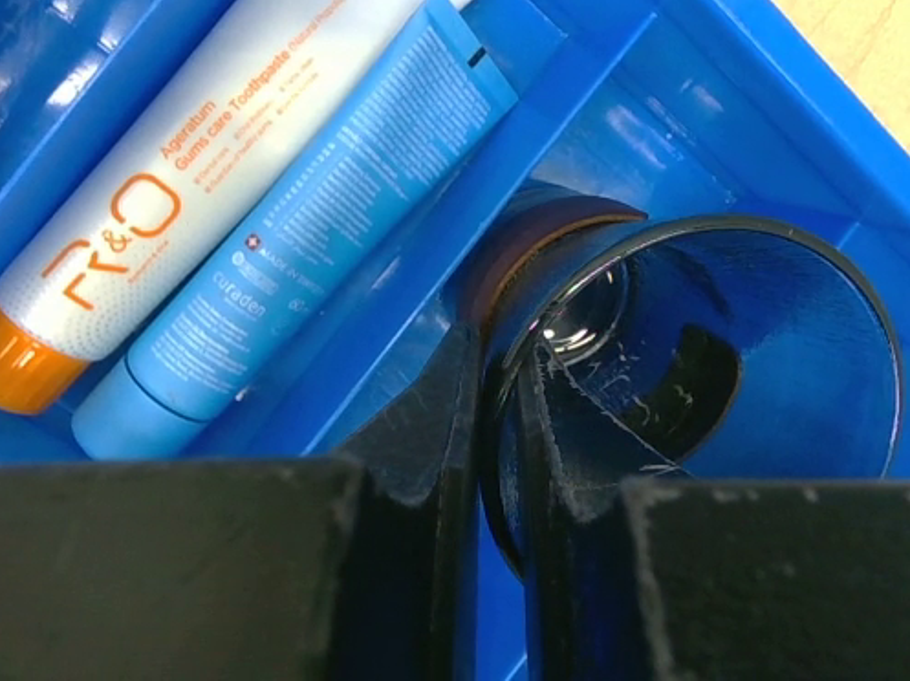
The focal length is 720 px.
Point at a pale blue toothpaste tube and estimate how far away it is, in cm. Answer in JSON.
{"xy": [433, 96], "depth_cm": 19.7}
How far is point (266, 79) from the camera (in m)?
0.183
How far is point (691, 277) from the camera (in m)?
0.176
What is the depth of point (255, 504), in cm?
3.3
